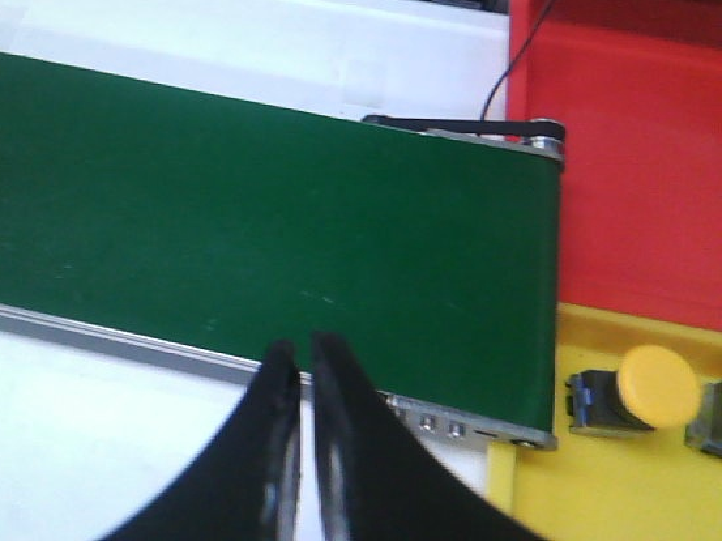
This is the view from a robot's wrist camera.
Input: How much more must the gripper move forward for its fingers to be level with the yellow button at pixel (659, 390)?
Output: 155 mm.
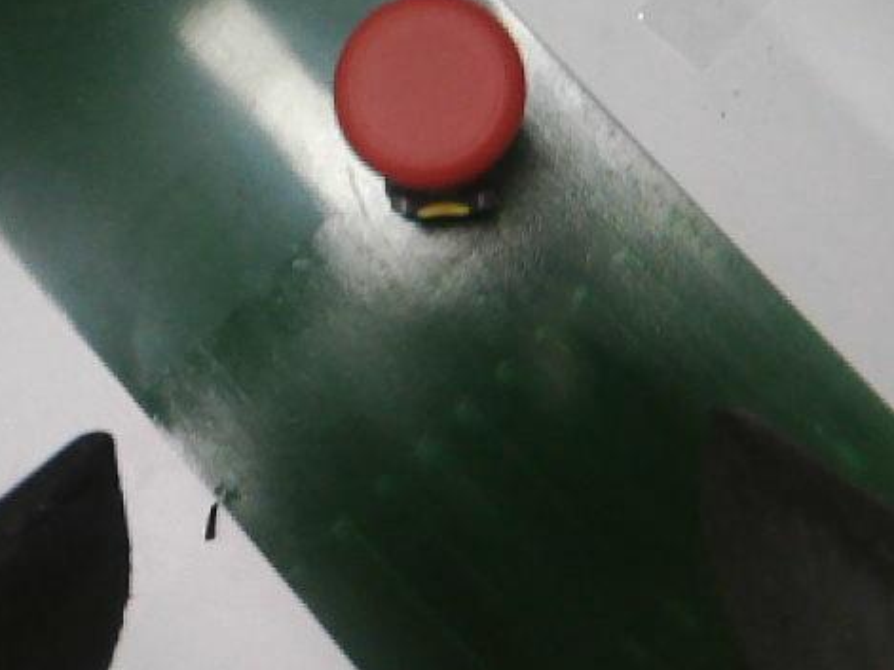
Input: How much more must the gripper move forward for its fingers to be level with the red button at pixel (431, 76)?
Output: 98 mm.
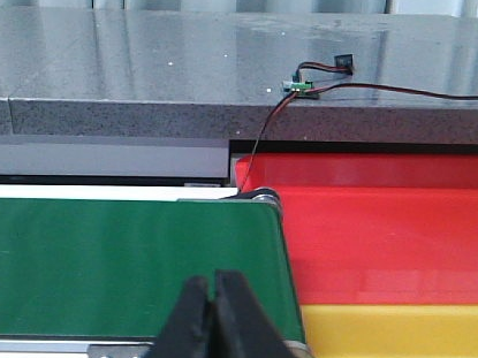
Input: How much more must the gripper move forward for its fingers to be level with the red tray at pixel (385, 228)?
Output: 378 mm.
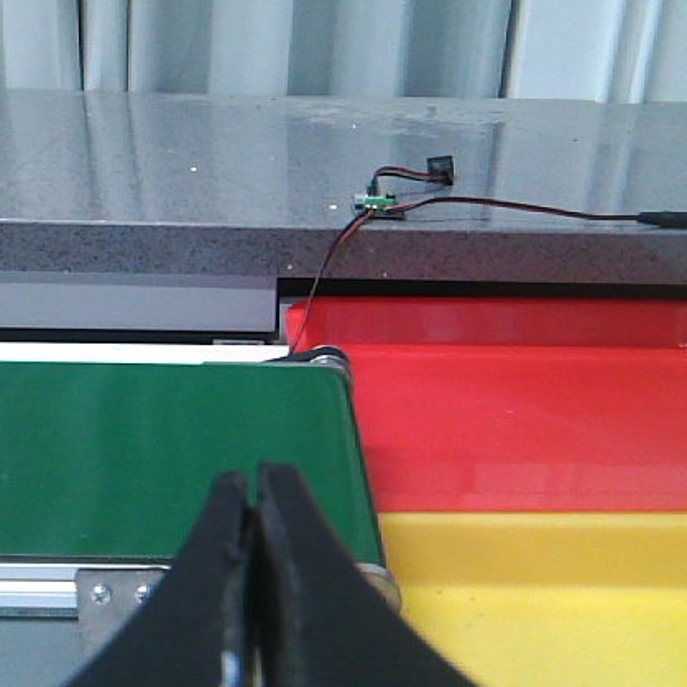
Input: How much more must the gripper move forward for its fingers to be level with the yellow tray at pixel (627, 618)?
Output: 188 mm.
